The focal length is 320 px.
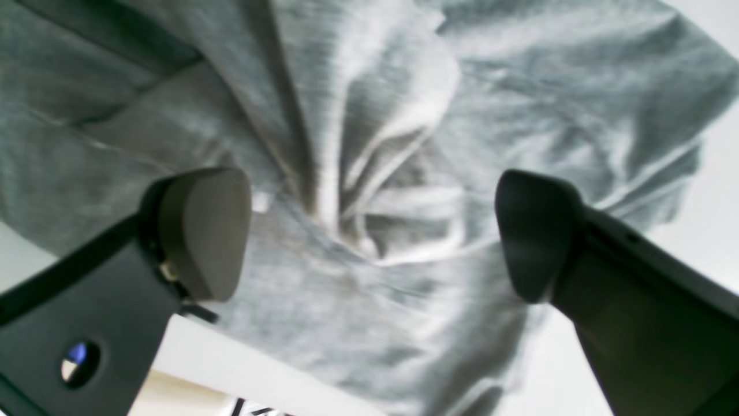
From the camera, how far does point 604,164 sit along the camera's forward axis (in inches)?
5.55

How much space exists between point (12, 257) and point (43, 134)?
6.6 cm

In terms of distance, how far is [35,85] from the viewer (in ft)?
0.42

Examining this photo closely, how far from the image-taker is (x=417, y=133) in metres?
0.13

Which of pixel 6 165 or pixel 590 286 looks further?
pixel 6 165

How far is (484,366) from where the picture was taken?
6.95 inches

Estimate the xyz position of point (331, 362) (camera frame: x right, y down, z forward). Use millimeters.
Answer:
(-21, 85, 174)

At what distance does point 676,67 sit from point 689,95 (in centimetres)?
1.4

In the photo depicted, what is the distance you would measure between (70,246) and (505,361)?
230 millimetres

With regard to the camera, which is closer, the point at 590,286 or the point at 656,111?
the point at 590,286

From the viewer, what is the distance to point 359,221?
0.14 meters

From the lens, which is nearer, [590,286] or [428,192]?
[590,286]

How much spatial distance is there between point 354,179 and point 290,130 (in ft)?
0.10

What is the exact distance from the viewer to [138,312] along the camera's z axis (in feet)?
0.21

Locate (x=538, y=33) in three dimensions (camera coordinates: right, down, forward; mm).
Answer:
(65, -67, 121)

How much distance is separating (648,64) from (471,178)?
8.3cm

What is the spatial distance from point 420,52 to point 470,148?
0.161 feet

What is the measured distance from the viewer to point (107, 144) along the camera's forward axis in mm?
134

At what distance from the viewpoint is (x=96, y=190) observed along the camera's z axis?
14.4cm

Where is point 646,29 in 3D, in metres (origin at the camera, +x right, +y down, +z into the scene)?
(0.108, -0.070, 0.122)

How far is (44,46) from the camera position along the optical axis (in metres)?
0.12
